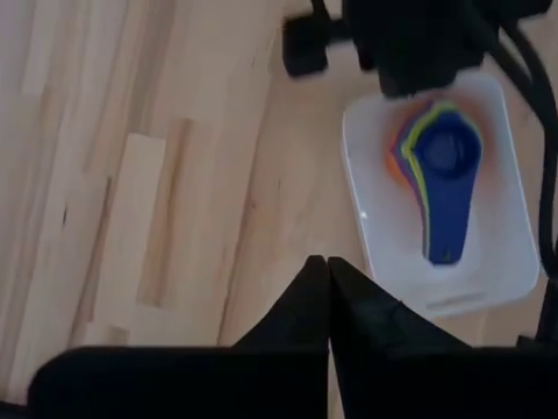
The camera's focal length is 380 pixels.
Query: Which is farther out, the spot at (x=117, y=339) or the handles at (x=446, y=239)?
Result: the spot at (x=117, y=339)
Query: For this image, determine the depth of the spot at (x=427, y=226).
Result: 337 mm
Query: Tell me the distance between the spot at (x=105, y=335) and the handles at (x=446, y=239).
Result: 360 mm
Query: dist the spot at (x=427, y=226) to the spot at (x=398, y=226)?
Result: 56 mm
